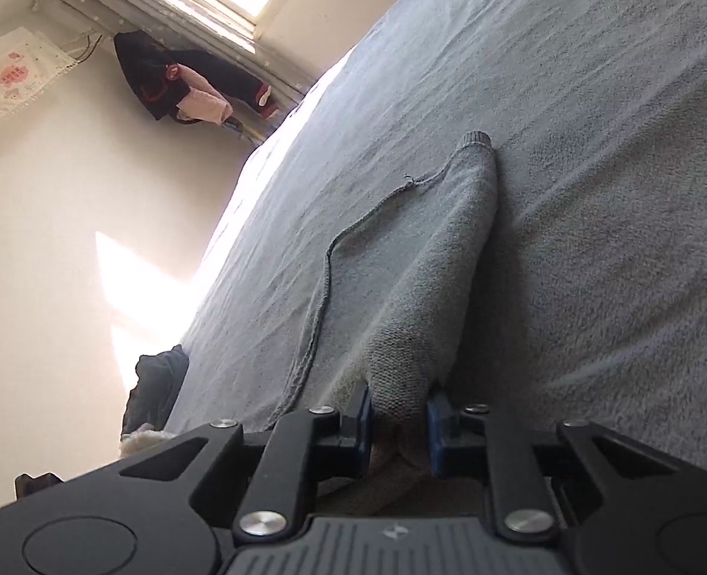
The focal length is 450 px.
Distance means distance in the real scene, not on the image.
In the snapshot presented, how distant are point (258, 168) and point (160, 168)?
109.3 cm

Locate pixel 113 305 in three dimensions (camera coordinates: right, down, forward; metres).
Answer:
(-1.147, 0.087, 1.948)

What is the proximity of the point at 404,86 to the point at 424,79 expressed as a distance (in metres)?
0.066

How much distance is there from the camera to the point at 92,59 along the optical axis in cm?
237.5

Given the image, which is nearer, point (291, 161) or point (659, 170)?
point (659, 170)

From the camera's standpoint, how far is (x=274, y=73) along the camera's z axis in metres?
2.595

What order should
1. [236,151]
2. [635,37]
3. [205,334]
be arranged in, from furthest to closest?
[236,151] > [205,334] > [635,37]

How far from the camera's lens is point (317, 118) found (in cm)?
124.4

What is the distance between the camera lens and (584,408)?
0.177 m

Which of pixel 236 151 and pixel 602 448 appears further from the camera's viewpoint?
pixel 236 151

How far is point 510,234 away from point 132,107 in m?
2.887

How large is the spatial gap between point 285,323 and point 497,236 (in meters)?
0.340

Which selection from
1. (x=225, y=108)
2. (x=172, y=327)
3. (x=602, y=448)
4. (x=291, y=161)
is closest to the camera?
(x=602, y=448)

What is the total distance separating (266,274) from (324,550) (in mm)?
719

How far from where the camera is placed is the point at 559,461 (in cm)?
7.5

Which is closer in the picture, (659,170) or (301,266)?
(659,170)

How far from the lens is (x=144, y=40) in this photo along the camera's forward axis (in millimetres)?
2387

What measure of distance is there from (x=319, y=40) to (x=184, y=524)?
294.9 centimetres

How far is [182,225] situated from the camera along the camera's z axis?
240.4 centimetres

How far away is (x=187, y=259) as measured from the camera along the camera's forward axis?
234.2cm

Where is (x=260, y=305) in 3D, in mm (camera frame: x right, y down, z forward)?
(-146, 28, 699)

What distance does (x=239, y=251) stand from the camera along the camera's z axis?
112.3 centimetres

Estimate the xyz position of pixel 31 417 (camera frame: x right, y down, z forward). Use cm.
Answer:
(-134.0, 53.1, 146.1)
